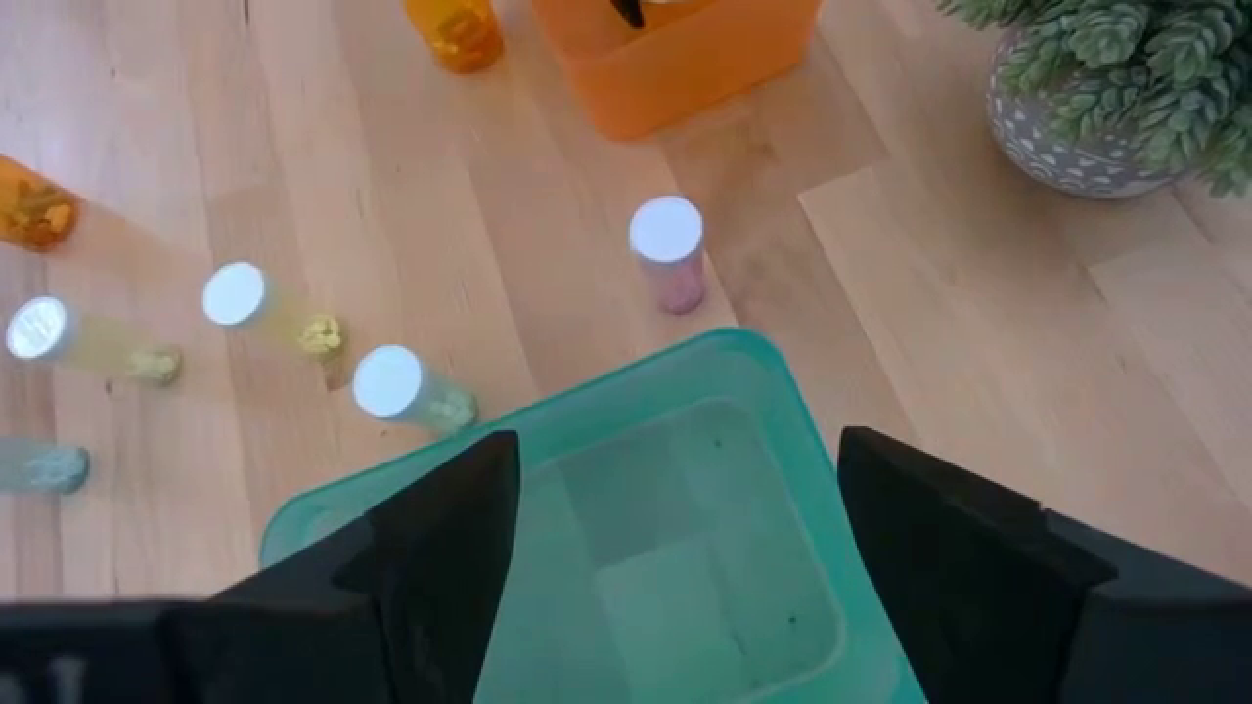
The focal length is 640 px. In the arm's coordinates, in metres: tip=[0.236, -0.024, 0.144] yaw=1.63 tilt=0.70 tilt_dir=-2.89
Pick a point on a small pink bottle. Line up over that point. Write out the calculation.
Small pink bottle: at (668, 223)
Spot straight below the gripper: (715, 520)
Gap right in the image ≈ -0.010 m
Gap up in the image ≈ 0.099 m
Image right, in the arm's axes = (cos(yaw), sin(yaw)) = (cos(1.63), sin(1.63)) = (-0.059, 0.998)
Image up, in the arm's axes = (-sin(yaw), cos(yaw)) = (-0.998, -0.059)
Move = gap right × image right + gap up × image up = -0.010 × (-0.059, 0.998) + 0.099 × (-0.998, -0.059) = (-0.098, -0.016) m
Goal = tip + move = (0.236, -0.024) + (-0.098, -0.016) = (0.138, -0.040) m
Length of the move = √((-0.098)² + (-0.016)²) = 0.099 m
Lined up before moving (within 0.02 m)? 0.099 ≥ 0.02, so no
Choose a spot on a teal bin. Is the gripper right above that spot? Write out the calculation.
Teal bin: at (689, 589)
Spot straight below the gripper: (715, 520)
Gap right in the image ≈ -0.012 m
Gap up in the image ≈ -0.026 m
Image right, in the arm's axes = (cos(yaw), sin(yaw)) = (cos(1.63), sin(1.63)) = (-0.059, 0.998)
Image up, in the arm's axes = (-sin(yaw), cos(yaw)) = (-0.998, -0.059)
Move = gap right × image right + gap up × image up = -0.012 × (-0.059, 0.998) + (-0.026) × (-0.998, -0.059) = (0.027, -0.010) m
Goal = tip + move = (0.236, -0.024) + (0.027, -0.010) = (0.263, -0.034) m
Length of the move = √(0.027² + (-0.010)²) = 0.029 m
Lined up (within 0.02 m)? 0.029 ≥ 0.02, so no
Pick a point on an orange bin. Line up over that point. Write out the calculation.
Orange bin: at (650, 71)
Spot straight below the gripper: (715, 520)
Gap right in the image ≈ -0.017 m
Gap up in the image ≈ 0.178 m
Image right, in the arm's axes = (cos(yaw), sin(yaw)) = (cos(1.63), sin(1.63)) = (-0.059, 0.998)
Image up, in the arm's axes = (-sin(yaw), cos(yaw)) = (-0.998, -0.059)
Move = gap right × image right + gap up × image up = -0.017 × (-0.059, 0.998) + 0.178 × (-0.998, -0.059) = (-0.177, -0.027) m
Goal = tip + move = (0.236, -0.024) + (-0.177, -0.027) = (0.059, -0.051) m
Length of the move = √((-0.177)² + (-0.027)²) = 0.179 m
Lined up before moving (within 0.02 m)? 0.179 ≥ 0.02, so no
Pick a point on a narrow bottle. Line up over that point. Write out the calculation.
Narrow bottle: at (36, 204)
Spot straight below the gripper: (715, 520)
Gap right in the image ≈ -0.346 m
Gap up in the image ≈ 0.163 m
Image right, in the arm's axes = (cos(yaw), sin(yaw)) = (cos(1.63), sin(1.63)) = (-0.059, 0.998)
Image up, in the arm's axes = (-sin(yaw), cos(yaw)) = (-0.998, -0.059)
Move = gap right × image right + gap up × image up = -0.346 × (-0.059, 0.998) + 0.163 × (-0.998, -0.059) = (-0.142, -0.355) m
Goal = tip + move = (0.236, -0.024) + (-0.142, -0.355) = (0.094, -0.379) m
Length of the move = √((-0.142)² + (-0.355)²) = 0.382 m
Lined up before moving (within 0.02 m)? 0.382 ≥ 0.02, so no
